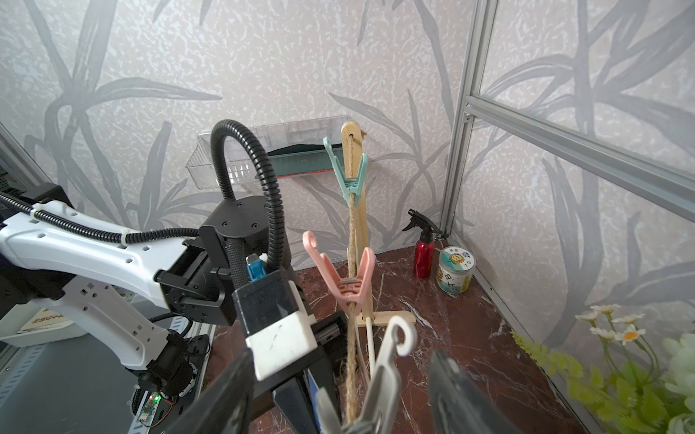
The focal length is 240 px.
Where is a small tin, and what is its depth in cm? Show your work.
Location: (457, 261)
Endpoints: (453, 293), (458, 247)
Size in pixels = sqrt((458 - 453)^2 + (293 - 247)^2) = 46 px
Physical size: about 11.3 cm
Depth = focal length * physical size / size in pixels = 240 * 11.3 / 46 = 59.0 cm
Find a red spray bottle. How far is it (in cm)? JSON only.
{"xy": [418, 220], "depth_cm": 61.3}
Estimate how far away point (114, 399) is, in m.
0.53
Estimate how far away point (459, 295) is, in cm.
63.5
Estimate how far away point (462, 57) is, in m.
0.56
